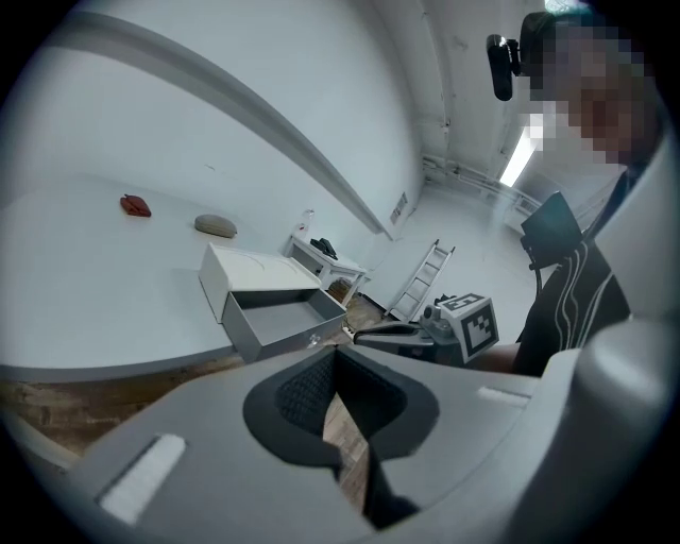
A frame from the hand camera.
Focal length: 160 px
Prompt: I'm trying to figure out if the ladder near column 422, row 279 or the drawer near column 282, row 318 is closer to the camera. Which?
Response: the drawer

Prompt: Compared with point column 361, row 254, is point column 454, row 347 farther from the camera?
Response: no

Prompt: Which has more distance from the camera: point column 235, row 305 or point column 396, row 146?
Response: point column 396, row 146

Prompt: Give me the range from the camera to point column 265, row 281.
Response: ~0.29 m

